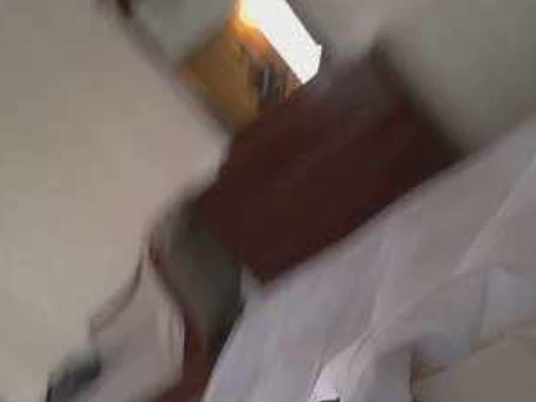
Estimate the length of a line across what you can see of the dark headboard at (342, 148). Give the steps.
Actual size: about 107.9 cm
Edge pixels: (215, 235), (414, 100)
Apparent size = sqrt((414 - 215)^2 + (235 - 100)^2) = 240 px
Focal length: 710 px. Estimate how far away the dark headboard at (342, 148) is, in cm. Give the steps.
Depth = focal length * actual size / apparent size = 710 * 107.9 / 240 = 319.2 cm
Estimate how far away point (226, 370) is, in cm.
153.6
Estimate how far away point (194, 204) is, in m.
3.216
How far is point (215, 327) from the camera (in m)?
3.272
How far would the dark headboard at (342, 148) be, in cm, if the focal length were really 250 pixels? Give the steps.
Depth = focal length * actual size / apparent size = 250 * 107.9 / 240 = 112.4 cm
